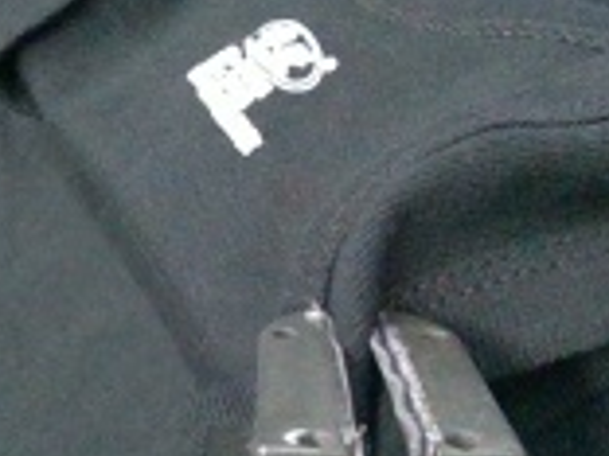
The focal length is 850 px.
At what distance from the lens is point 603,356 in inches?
3.97

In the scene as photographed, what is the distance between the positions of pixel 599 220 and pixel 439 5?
6.6 cm

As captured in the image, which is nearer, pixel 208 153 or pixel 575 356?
pixel 575 356

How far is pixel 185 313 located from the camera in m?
0.156

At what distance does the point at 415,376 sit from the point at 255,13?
106 mm

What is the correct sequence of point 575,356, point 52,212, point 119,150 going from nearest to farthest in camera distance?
point 575,356, point 119,150, point 52,212

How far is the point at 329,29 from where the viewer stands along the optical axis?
0.165m

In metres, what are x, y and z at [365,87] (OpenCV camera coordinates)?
(0.010, -0.024, 0.151)

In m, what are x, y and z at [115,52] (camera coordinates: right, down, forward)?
(-0.041, -0.038, 0.187)

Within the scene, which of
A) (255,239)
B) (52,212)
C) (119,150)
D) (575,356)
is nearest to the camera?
(575,356)

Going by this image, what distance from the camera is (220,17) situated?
17.7 cm

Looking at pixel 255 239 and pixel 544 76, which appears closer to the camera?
pixel 544 76

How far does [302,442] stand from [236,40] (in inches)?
4.41

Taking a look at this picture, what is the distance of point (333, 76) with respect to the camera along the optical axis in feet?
0.514

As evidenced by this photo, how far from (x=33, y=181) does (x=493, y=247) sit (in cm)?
13.4

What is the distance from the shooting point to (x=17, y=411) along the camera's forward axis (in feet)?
0.571

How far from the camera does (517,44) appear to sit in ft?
0.449

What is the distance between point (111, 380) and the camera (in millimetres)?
168

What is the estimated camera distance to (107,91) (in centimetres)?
18.4

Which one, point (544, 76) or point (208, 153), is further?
point (208, 153)

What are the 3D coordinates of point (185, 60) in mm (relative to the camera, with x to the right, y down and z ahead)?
(-25, -34, 177)
